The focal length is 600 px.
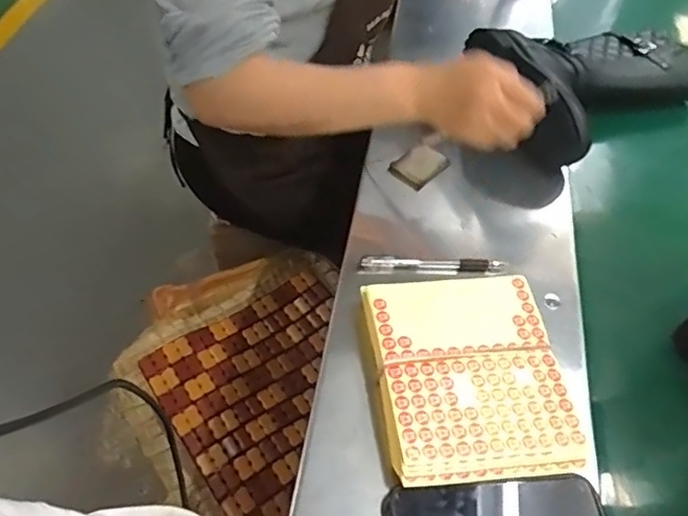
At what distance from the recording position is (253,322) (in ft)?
2.87

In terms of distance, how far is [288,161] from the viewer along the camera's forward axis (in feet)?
2.73

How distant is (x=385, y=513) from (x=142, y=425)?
1.390 feet

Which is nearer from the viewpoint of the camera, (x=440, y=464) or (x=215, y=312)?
(x=440, y=464)

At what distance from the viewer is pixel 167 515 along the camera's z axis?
0.38m

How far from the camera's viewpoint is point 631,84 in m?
0.81

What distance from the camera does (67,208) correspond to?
1.78 m

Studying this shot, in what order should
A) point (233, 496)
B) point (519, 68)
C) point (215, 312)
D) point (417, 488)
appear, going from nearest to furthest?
point (417, 488)
point (519, 68)
point (233, 496)
point (215, 312)

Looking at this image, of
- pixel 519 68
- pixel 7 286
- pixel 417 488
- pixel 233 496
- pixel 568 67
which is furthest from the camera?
pixel 7 286

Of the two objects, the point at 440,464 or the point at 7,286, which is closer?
the point at 440,464

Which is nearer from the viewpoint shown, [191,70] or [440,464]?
[440,464]

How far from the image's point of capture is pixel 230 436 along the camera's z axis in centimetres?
75.7

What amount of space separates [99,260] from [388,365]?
5.129 ft

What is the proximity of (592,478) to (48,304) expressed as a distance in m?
1.85

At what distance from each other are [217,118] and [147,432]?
409mm

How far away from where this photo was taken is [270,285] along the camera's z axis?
0.91 m

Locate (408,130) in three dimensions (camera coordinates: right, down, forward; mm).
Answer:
(73, -144, 682)

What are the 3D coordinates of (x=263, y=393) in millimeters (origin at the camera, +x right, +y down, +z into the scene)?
(-107, 180, 799)

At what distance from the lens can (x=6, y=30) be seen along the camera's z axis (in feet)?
6.67

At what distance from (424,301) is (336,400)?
0.12 meters

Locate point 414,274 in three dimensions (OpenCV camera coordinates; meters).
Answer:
(0.073, 0.017, 0.621)

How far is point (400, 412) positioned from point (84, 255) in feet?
5.32

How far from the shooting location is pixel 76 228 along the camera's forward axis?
181.4cm
